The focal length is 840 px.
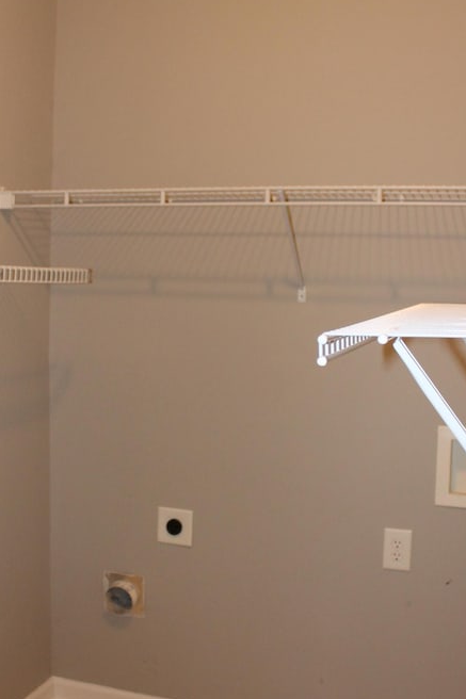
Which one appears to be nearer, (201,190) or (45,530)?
(201,190)

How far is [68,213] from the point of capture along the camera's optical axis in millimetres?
2475

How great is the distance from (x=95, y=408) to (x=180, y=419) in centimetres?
27

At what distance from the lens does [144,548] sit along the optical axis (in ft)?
8.13

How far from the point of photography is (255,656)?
7.91 feet

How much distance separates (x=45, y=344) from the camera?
2497 mm

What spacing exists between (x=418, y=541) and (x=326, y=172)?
101 centimetres

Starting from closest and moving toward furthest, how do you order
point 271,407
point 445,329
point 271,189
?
1. point 445,329
2. point 271,189
3. point 271,407

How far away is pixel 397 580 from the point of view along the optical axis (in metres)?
2.28

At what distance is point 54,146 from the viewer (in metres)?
2.48

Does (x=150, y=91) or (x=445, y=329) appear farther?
(x=150, y=91)

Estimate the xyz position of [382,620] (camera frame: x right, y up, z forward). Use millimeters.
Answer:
(404, -735, 2294)

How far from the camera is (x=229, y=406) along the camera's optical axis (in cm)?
237

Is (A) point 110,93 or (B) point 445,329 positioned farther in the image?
(A) point 110,93

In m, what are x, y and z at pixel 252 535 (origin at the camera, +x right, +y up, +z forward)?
(0.05, -0.52, 2.38)

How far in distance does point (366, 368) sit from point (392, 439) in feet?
0.67

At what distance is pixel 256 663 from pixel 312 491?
534 mm

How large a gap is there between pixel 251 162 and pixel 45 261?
0.67 m

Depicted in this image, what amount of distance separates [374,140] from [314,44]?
1.01ft

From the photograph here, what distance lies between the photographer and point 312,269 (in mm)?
2276

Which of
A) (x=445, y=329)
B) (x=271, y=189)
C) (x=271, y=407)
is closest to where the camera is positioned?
(x=445, y=329)

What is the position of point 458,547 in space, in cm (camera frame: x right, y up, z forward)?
(59, -52, 222)

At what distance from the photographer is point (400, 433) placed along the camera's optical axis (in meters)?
2.25
